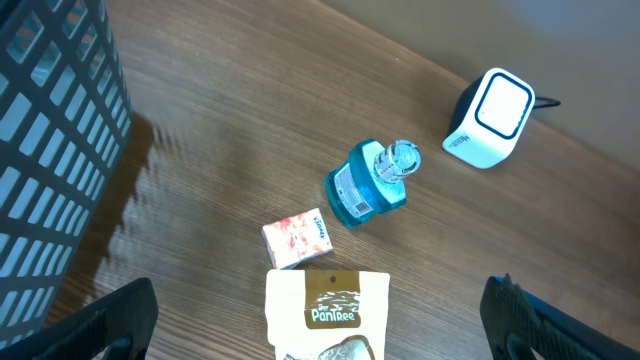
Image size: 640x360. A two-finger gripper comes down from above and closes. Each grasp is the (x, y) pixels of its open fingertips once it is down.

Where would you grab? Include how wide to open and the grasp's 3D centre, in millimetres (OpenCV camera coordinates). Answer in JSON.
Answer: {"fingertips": [[376, 131], [410, 202]], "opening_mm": 75, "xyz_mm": [69, -14, 309]}

